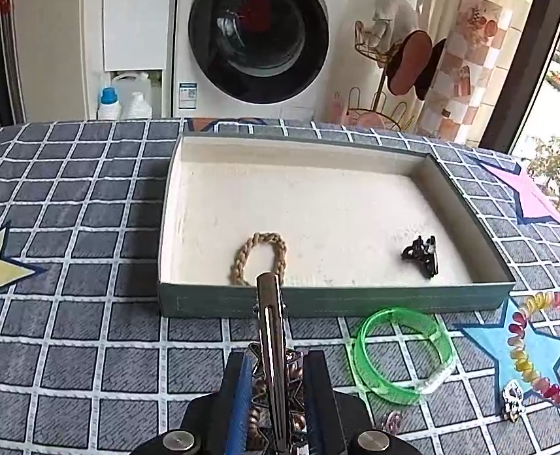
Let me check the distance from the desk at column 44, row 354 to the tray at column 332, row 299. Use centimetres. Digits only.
20.5

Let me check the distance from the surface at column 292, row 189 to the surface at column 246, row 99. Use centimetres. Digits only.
106.0

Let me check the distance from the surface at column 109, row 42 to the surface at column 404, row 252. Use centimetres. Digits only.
136.0

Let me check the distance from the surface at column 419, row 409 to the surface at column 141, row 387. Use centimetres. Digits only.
18.4

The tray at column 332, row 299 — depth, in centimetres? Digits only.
27.5

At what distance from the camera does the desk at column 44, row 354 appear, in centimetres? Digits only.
23.0

